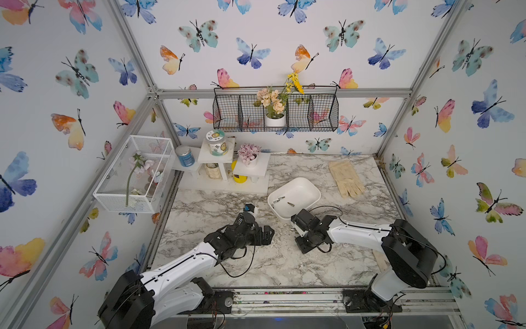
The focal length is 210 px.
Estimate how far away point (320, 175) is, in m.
1.146
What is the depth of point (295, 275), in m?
0.819
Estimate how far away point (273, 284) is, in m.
0.798
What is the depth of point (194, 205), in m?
1.020
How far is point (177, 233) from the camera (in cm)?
93.0
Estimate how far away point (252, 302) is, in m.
0.763
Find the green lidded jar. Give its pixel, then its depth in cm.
(218, 145), 86.6 cm
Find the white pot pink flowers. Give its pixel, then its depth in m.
(248, 153), 0.886 m
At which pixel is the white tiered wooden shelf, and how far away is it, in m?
(226, 173), 1.070 m
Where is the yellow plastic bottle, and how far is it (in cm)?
(239, 179), 105.5 cm
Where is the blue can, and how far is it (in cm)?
(186, 158), 92.2 cm
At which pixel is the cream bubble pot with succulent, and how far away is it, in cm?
(213, 169), 104.7 cm
